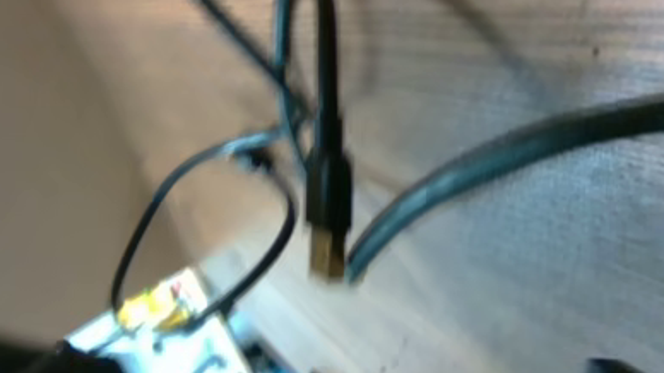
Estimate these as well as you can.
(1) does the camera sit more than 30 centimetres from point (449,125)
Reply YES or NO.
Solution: NO.
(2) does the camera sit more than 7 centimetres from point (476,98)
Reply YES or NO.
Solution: YES.
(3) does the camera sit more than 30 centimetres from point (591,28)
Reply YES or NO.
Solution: NO.
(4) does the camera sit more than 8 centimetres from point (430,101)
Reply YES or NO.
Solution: YES.
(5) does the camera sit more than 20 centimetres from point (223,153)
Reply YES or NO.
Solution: YES.
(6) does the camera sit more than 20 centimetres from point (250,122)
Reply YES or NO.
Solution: YES.
